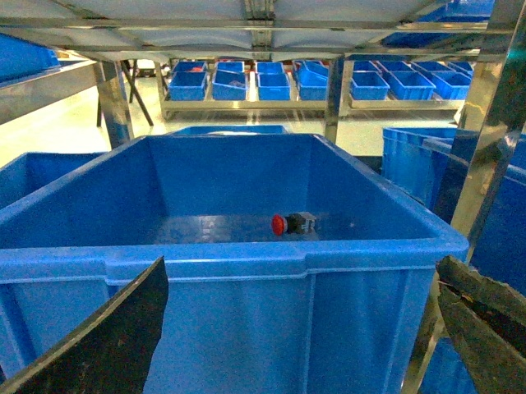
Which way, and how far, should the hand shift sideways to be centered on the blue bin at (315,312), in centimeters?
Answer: Around 2.4 cm right.
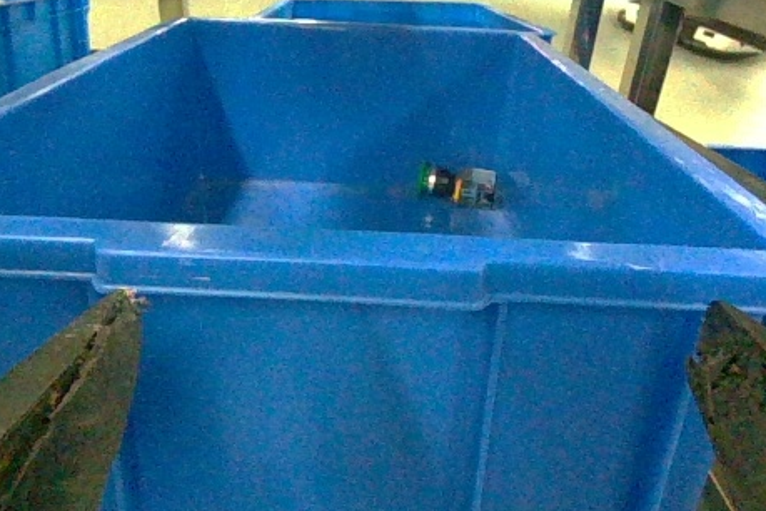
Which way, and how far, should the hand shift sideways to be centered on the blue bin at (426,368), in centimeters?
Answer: Around 1.5 cm right.
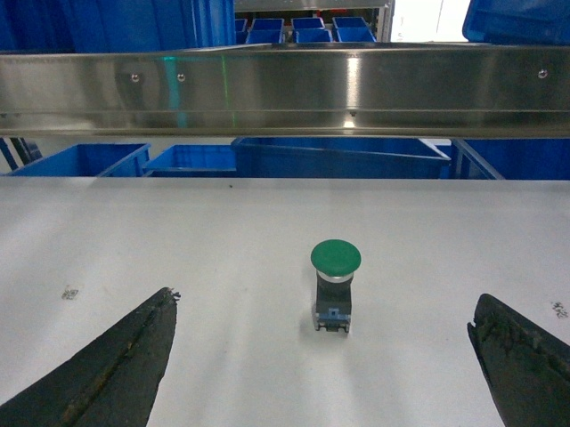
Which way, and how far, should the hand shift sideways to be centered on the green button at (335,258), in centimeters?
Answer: Around 2.3 cm right.
